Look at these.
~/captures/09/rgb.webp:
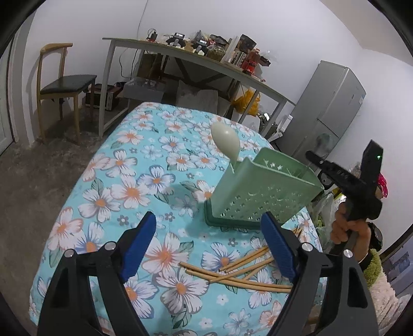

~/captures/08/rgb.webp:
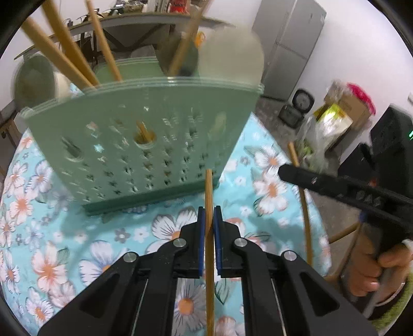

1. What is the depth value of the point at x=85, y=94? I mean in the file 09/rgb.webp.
111.4 cm
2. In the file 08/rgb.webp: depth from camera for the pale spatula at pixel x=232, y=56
9.1 cm
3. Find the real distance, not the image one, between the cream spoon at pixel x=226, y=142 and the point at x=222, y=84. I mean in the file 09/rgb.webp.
169.3 cm
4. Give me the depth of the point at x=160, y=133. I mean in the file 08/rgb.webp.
10.1 cm
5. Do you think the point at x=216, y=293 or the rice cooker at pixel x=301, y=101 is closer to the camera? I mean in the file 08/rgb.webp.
The point at x=216, y=293
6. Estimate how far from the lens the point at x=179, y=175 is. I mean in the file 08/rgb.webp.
15.2 cm
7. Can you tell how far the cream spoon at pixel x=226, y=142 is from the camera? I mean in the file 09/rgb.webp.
21.5 cm
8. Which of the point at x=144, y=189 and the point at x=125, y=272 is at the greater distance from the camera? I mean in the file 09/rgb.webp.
The point at x=144, y=189
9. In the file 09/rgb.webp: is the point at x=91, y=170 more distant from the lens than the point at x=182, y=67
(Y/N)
N
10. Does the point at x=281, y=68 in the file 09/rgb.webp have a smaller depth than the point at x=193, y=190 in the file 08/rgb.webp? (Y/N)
N
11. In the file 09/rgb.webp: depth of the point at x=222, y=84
159.2 cm
